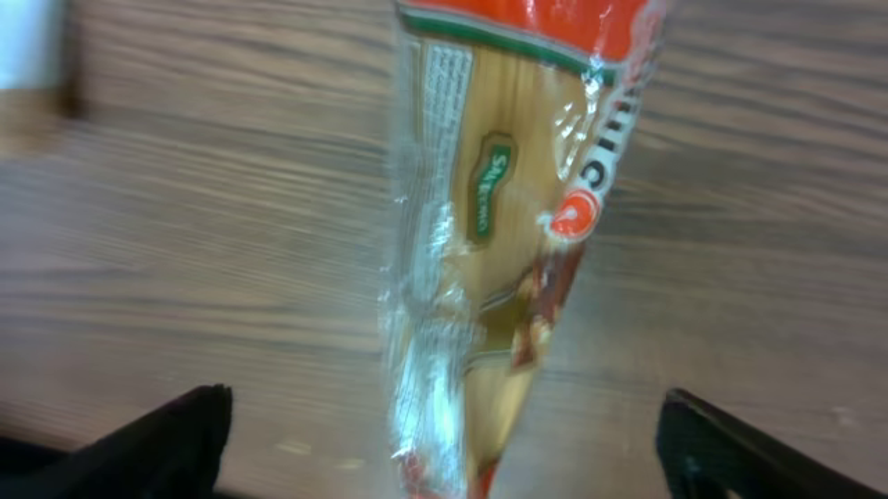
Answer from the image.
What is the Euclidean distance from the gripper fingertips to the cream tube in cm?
22.9 cm in a straight line.

